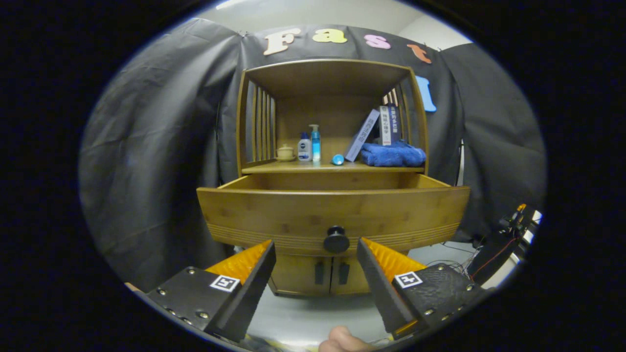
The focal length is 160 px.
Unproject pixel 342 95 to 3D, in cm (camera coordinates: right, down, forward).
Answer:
(12.2, -47.8, 65.6)

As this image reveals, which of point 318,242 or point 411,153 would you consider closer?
point 318,242

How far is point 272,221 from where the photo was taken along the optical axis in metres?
0.225

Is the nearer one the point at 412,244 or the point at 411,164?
the point at 412,244

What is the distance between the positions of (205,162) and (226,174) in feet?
0.459

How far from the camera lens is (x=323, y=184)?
0.489 m

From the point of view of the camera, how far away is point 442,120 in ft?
2.305

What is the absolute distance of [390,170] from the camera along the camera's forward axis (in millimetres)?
377

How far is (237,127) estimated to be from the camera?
0.377 metres

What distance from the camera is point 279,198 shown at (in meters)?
0.214

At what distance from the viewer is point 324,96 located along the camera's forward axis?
666mm

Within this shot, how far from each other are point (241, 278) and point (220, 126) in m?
0.877

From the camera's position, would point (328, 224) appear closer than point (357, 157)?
Yes

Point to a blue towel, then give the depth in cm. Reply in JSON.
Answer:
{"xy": [392, 155], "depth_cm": 37.4}

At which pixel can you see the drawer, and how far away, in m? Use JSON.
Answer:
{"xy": [333, 212], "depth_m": 0.213}

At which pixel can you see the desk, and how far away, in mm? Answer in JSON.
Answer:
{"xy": [293, 167], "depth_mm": 430}

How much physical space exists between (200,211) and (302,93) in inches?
31.99

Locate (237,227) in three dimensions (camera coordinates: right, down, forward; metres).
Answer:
(-0.134, 0.087, 0.237)

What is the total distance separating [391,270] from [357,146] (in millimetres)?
527

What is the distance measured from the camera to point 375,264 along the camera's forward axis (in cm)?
9.2
